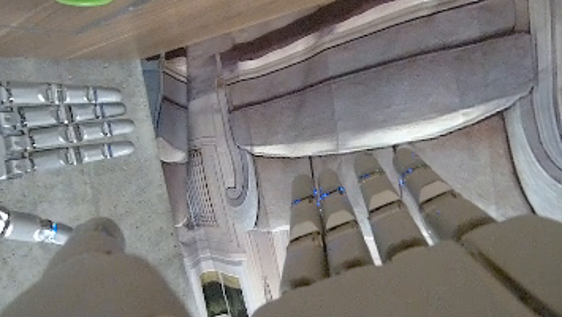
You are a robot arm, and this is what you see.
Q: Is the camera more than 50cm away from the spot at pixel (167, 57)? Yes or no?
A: Yes.
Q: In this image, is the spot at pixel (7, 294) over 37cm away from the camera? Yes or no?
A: Yes.
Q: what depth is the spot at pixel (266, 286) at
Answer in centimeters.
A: Approximately 85.1cm.
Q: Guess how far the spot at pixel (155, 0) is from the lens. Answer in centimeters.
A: Approximately 48.1cm.
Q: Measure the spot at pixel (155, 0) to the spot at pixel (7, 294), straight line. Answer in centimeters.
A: Approximately 62.0cm.
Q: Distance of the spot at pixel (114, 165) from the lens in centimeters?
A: Approximately 87.0cm.
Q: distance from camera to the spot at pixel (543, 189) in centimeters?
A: Approximately 47.9cm.
